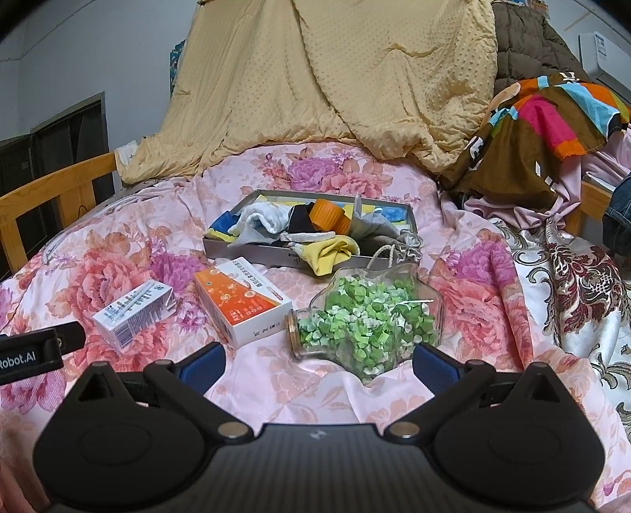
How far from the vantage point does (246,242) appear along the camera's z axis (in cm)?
43.6

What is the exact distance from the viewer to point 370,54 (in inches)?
31.45

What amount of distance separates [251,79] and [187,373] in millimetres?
962

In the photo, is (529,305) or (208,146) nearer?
(529,305)

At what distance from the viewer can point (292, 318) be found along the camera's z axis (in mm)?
305

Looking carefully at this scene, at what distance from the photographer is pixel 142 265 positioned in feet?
1.316

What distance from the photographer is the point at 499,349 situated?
288mm

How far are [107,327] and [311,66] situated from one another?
943 mm

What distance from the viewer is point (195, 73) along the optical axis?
895mm

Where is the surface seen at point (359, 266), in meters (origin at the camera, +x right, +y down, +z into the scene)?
(0.058, -0.013, 0.417)

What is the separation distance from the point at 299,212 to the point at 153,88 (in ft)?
4.273

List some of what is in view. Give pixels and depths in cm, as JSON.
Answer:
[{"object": "orange-and-white box", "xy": [245, 300], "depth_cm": 32.4}, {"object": "grey tray", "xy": [252, 249], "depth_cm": 44.7}, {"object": "white carton", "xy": [132, 315], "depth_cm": 29.9}, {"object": "beige quilt", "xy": [336, 78], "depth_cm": 78.3}]

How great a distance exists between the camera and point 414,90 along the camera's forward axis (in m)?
0.772

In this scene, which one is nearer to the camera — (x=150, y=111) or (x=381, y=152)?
(x=381, y=152)

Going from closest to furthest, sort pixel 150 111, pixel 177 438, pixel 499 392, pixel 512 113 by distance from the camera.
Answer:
pixel 177 438 < pixel 499 392 < pixel 512 113 < pixel 150 111

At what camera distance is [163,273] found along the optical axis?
1.342ft

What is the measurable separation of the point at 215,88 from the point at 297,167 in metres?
0.569

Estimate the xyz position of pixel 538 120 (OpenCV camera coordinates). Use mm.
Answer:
(431, -305, 394)
